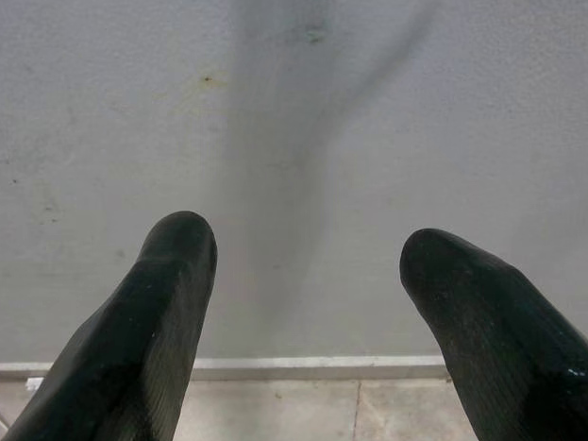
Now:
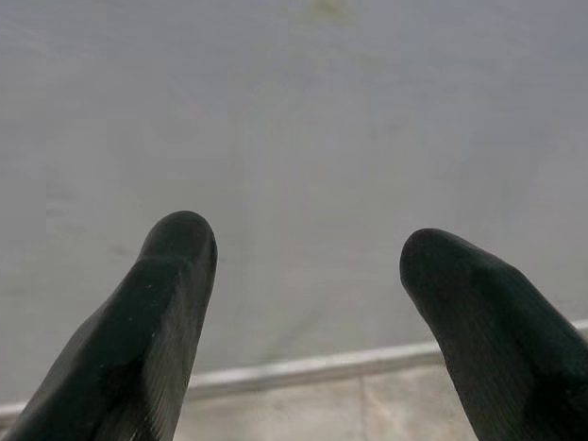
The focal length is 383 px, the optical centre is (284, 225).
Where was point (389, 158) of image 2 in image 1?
[325, 184]
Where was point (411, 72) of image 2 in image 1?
[326, 114]
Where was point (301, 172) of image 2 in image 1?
[248, 193]
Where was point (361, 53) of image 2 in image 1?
[276, 100]
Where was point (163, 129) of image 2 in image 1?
[128, 158]
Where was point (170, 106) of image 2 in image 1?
[129, 140]
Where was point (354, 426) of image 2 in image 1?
[345, 426]
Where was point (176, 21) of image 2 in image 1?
[121, 81]
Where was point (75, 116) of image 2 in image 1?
[62, 147]
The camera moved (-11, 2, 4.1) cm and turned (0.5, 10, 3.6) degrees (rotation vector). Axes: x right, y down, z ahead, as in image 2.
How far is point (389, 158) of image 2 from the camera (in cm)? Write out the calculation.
Match in image 1: (325, 184)
Lens distortion: small
With the camera's turn undone = (325, 184) rotated by (-0.5, -10, -3.6) degrees = (255, 187)
Disparity in x = 255 - 389 = -134 px
Pixels from centre = 255 - 284 = -29 px
Depth = (focal length * move right - pixels from centre * move ahead) / disparity = (383 * (-11) - (-29) * 4.1) / (-134) = (-4213 - (-118.9)) / (-134) = -4094.1 / (-134) = 30.6 cm
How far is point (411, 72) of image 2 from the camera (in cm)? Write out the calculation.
Match in image 1: (326, 114)
Lens distortion: small
With the camera's turn undone = (326, 114) rotated by (-0.5, -10, -3.6) degrees = (252, 118)
Disparity in x = 252 - 411 = -159 px
Pixels from centre = 252 - 284 = -32 px
Depth = (focal length * move right - pixels from centre * move ahead) / disparity = (383 * (-11) - (-32) * 4.1) / (-159) = (-4213 - (-131.2)) / (-159) = -4081.8 / (-159) = 25.7 cm
